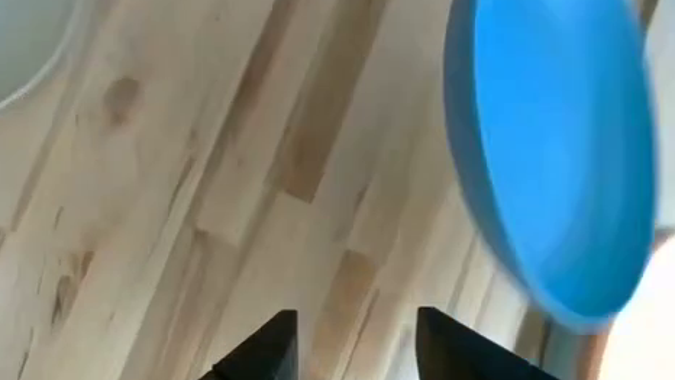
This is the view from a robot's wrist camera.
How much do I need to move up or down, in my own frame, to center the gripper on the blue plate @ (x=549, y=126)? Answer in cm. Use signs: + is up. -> 2.9
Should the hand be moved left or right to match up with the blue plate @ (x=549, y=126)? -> right
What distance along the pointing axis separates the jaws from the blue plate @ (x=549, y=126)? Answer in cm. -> 16.7
